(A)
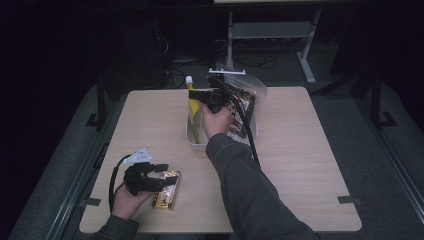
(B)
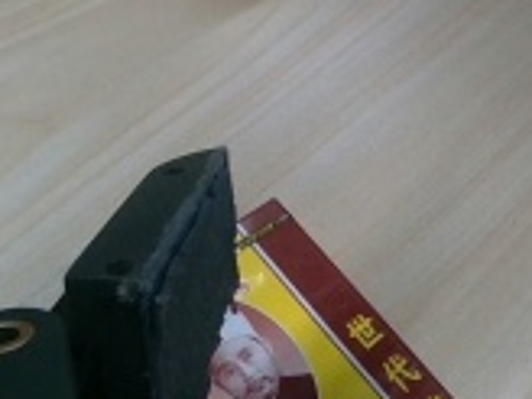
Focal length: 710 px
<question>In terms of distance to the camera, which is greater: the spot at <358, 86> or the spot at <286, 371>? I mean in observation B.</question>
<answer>The spot at <358, 86>.</answer>
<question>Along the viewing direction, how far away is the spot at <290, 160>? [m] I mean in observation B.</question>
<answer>0.193 metres.</answer>
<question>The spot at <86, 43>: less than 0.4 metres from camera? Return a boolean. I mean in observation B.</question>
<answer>True</answer>
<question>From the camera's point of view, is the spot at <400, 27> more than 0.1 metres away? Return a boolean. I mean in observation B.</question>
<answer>True</answer>
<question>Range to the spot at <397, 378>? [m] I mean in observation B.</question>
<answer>0.141 metres.</answer>
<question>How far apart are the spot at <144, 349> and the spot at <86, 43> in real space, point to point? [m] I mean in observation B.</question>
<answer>0.148 metres.</answer>
